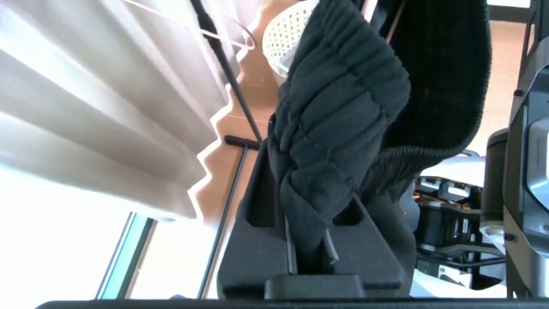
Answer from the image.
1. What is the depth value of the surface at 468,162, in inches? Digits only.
37
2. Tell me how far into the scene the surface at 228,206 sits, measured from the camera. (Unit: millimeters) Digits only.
1309
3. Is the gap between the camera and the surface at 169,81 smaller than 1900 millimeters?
Yep
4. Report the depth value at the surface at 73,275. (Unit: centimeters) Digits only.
106
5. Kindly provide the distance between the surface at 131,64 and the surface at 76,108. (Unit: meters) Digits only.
0.18
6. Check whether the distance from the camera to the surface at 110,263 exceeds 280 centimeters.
Nope
